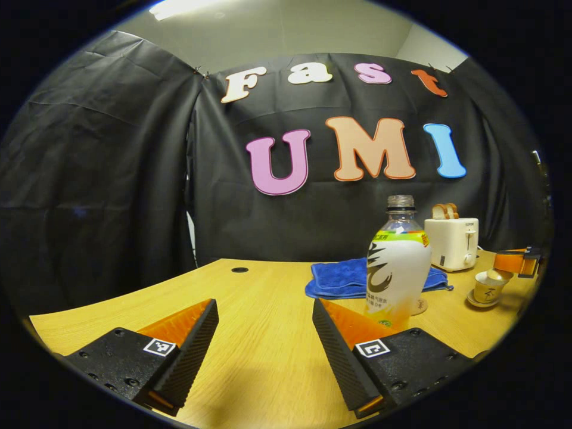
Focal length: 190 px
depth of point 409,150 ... 690 millimetres
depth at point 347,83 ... 751 millimetres
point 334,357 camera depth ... 77 millimetres
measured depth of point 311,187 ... 802 millimetres
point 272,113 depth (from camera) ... 856 millimetres
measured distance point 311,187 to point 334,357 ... 762 millimetres
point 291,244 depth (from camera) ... 824 millimetres
